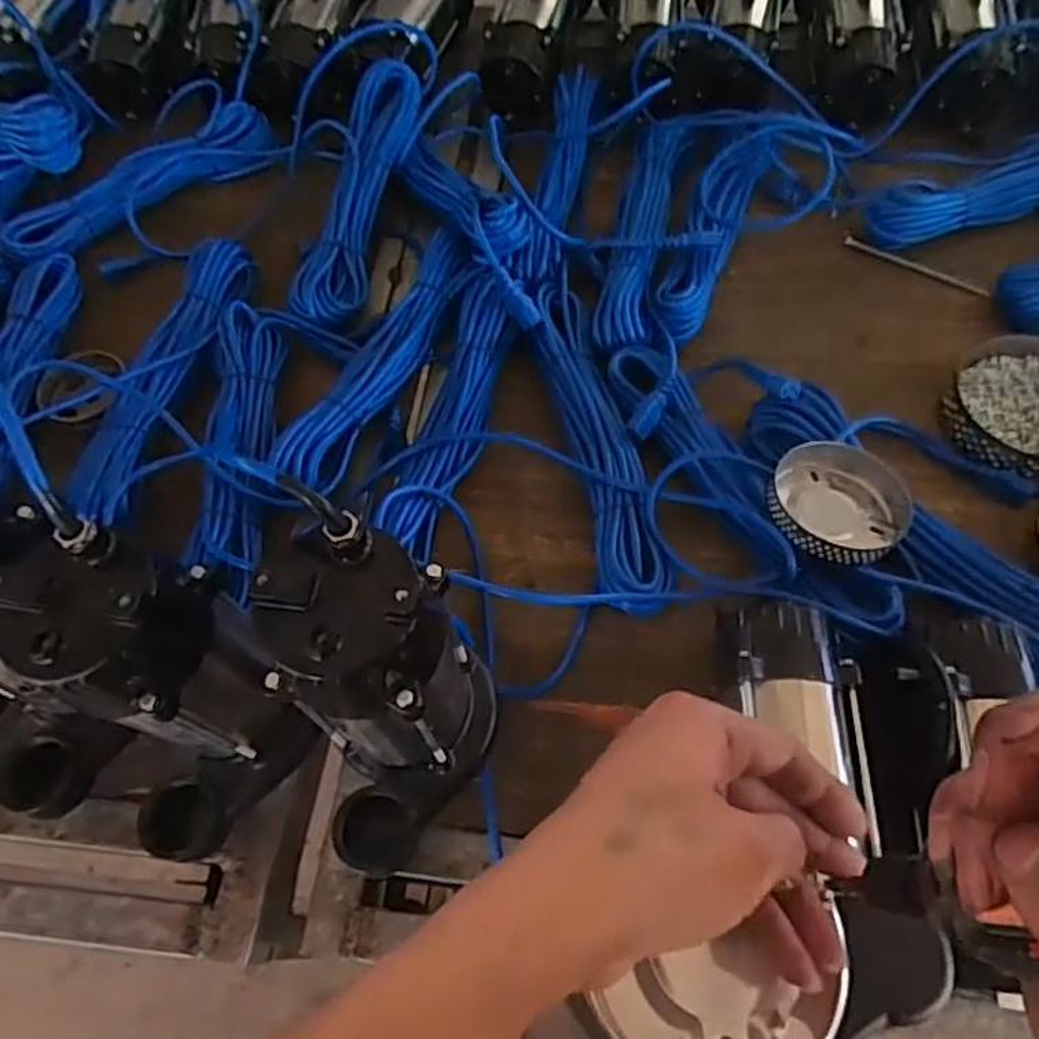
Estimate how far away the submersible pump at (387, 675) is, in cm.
46.7
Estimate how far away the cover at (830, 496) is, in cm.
63.4
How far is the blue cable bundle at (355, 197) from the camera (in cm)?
86.6
